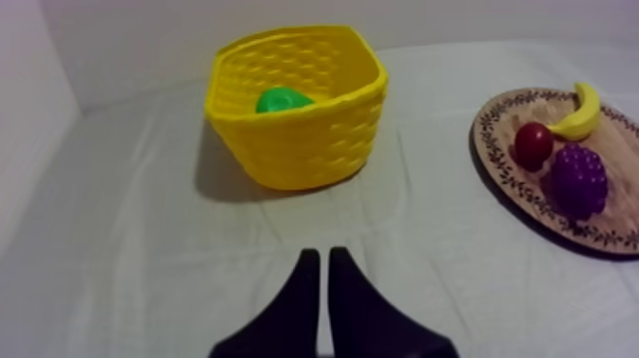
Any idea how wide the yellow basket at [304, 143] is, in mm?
Somewhere near 182 mm.
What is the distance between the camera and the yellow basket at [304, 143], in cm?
Depth: 35.3 cm.
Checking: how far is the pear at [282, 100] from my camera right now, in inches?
Depth: 17.8 in.
